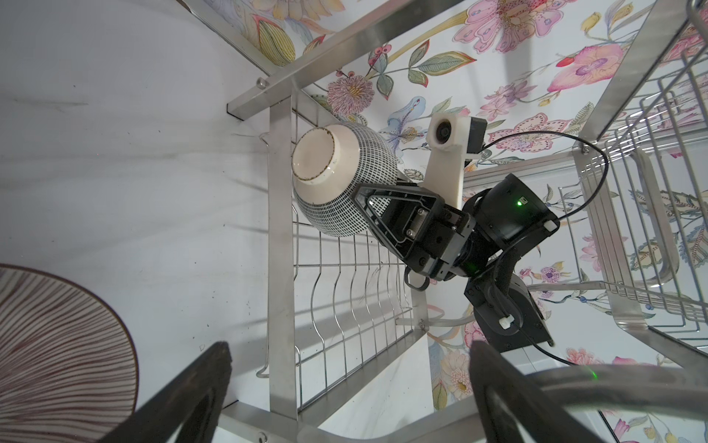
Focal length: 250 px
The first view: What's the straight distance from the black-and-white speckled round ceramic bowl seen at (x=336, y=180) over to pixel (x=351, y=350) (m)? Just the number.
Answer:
0.268
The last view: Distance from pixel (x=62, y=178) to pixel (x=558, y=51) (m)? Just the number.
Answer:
0.563
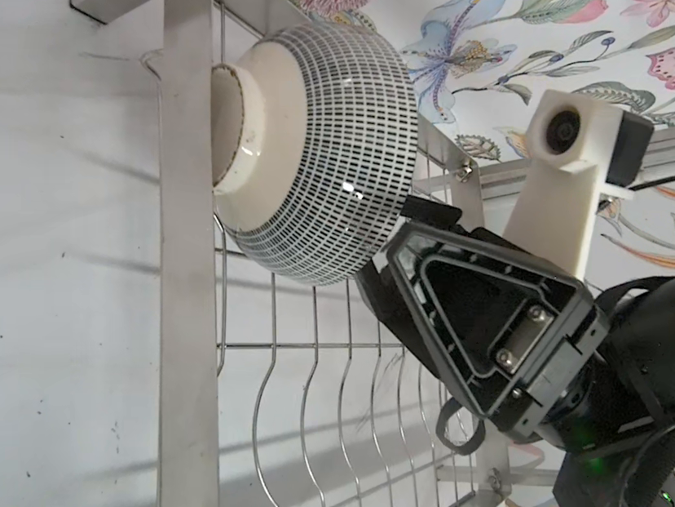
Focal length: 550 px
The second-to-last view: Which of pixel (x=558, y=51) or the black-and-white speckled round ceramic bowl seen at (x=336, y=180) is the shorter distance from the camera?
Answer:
black-and-white speckled round ceramic bowl seen at (x=336, y=180)
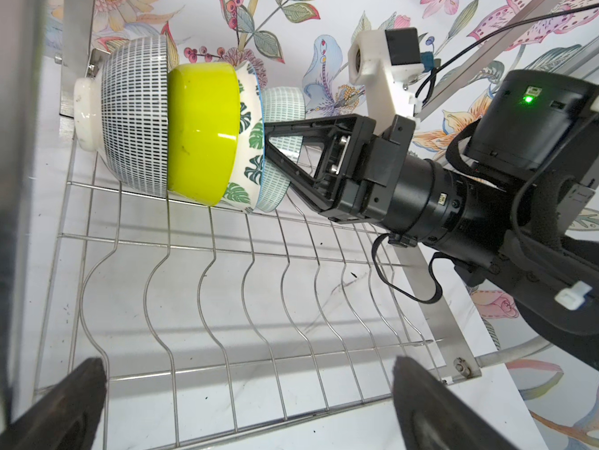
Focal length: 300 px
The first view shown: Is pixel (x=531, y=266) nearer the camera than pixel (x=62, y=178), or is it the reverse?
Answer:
pixel (x=62, y=178)
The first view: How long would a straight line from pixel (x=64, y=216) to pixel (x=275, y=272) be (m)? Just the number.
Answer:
0.131
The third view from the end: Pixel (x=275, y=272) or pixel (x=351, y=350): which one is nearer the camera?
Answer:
pixel (x=275, y=272)
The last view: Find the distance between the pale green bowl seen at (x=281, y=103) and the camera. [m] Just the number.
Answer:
0.243
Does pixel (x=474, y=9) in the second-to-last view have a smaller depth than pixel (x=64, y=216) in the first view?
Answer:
no
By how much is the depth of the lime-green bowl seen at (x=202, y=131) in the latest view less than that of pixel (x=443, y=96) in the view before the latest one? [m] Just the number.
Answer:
0.435
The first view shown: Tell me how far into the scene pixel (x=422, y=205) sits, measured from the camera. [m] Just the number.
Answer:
0.227
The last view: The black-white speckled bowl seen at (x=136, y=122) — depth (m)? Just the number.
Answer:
0.167
